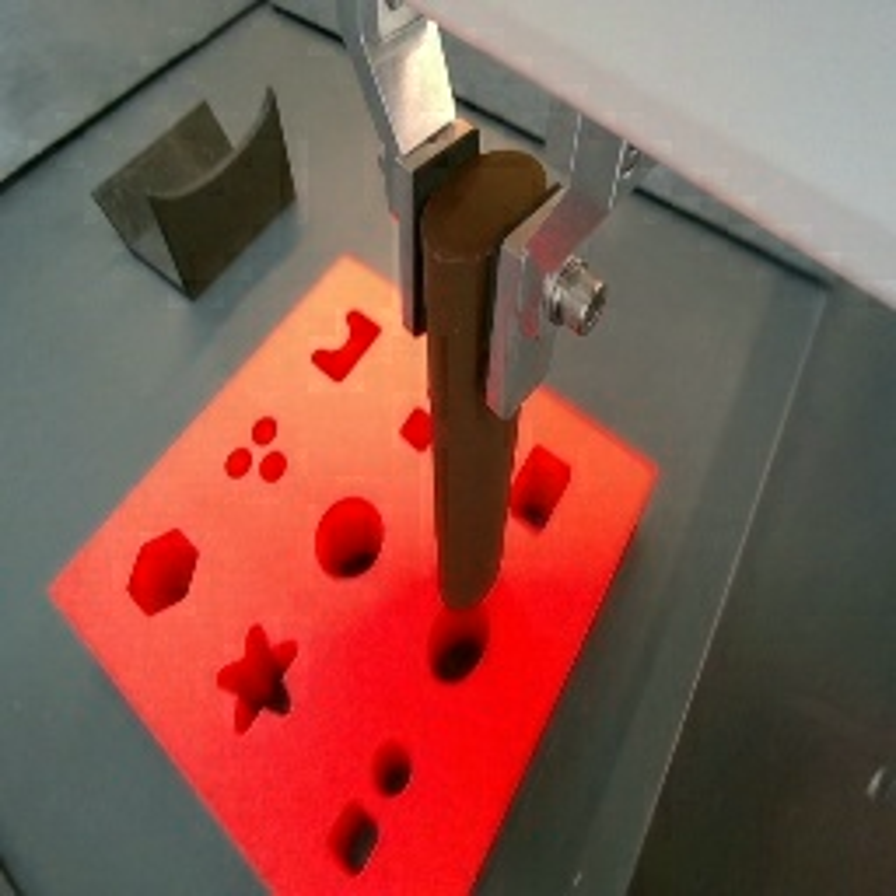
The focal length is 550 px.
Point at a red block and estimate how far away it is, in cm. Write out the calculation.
Pixel: (309, 680)
Edges: (154, 467), (540, 728)
Size in pixels = sqrt((540 - 154)^2 + (728 - 467)^2) = 466 px
Actual size ≈ 22.9 cm
Distance = focal length * actual size / size in pixels = 550 * 22.9 / 466 = 27.0 cm
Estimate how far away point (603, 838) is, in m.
0.27
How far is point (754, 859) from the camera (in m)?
0.20
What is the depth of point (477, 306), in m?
0.12
